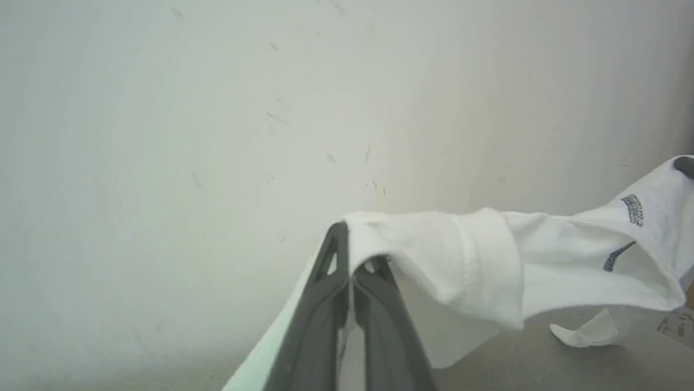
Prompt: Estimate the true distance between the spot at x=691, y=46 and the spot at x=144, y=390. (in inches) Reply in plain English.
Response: Around 52 inches, point to point.

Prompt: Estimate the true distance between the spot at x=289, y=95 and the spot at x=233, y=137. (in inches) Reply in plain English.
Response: Around 4 inches, point to point.

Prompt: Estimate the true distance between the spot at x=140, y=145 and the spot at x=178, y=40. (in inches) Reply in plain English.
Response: Around 6 inches, point to point.

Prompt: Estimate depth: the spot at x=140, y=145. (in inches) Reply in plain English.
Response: That's 17 inches.

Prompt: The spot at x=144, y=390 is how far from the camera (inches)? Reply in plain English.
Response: The spot at x=144, y=390 sits about 16 inches away.

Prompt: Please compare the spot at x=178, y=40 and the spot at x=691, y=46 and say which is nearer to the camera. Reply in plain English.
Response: Going with the spot at x=178, y=40.

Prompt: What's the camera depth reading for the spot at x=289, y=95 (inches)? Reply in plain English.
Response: Looks like 19 inches.

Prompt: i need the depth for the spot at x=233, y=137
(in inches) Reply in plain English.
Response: Depth: 19 inches.

